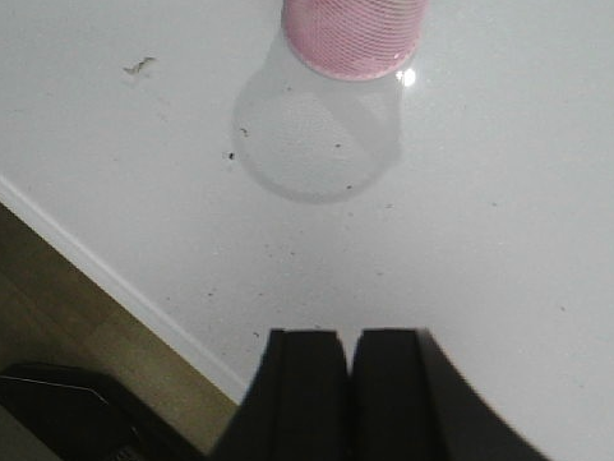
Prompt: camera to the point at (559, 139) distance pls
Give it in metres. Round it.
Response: 0.34m.

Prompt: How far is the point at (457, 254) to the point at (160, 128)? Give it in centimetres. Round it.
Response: 17cm.

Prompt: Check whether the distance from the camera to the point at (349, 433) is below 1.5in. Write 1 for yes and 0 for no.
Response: 0

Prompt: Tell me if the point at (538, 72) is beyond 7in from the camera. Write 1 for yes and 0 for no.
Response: 1

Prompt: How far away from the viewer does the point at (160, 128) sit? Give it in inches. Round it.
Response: 13in.

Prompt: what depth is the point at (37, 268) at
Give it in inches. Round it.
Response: 44in.

